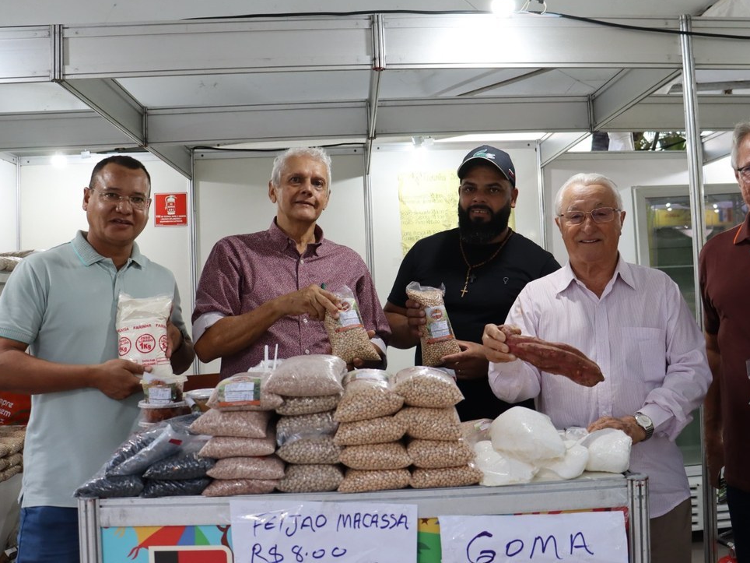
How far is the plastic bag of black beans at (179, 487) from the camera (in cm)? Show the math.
Opposite edges: (142, 489), (207, 485)
Actual size ~ 13.6 cm
Apparent size = sqrt((207 - 142)**2 + (489 - 485)**2) = 65 px
Focal length ~ 620 px
Distance from the camera = focal length * actual size / apparent size = 620 * 13.6 / 65 = 129.7 cm
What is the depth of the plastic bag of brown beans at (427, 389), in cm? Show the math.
Opposite edges: (391, 388), (459, 388)
Actual size ~ 14.3 cm
Apparent size = 459 - 391 = 68 px
Distance from the camera = focal length * actual size / apparent size = 620 * 14.3 / 68 = 130.4 cm
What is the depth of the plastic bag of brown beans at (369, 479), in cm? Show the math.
Opposite edges: (340, 482), (410, 480)
Actual size ~ 14.3 cm
Apparent size = sqrt((410 - 340)**2 + (482 - 480)**2) = 70 px
Distance from the camera = focal length * actual size / apparent size = 620 * 14.3 / 70 = 126.7 cm
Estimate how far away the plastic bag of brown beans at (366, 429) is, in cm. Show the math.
Opposite edges: (334, 435), (406, 428)
Actual size ~ 15.0 cm
Apparent size = sqrt((406 - 334)**2 + (435 - 428)**2) = 72 px
Distance from the camera = focal length * actual size / apparent size = 620 * 15.0 / 72 = 129.2 cm
